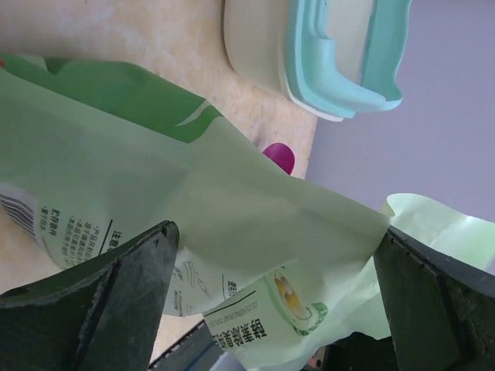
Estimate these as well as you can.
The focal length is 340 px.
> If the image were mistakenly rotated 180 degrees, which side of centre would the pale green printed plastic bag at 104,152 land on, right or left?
right
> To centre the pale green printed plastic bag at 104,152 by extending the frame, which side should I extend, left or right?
left
